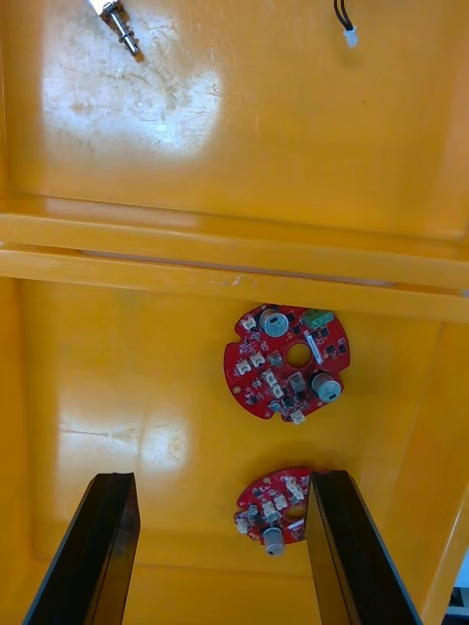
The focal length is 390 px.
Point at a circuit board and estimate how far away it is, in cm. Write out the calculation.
Pixel: (259, 372)
Edge pixels: (225, 355), (339, 371)
Apparent size = √((339 − 225)² + (371 − 355)²) = 115 px
Actual size ≈ 8.5 cm
Depth = focal length × actual size ÷ apparent size = 390 × 8.5 ÷ 115 = 28.8 cm
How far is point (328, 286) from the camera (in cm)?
19.8
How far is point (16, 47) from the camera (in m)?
0.221
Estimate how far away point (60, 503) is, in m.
0.318
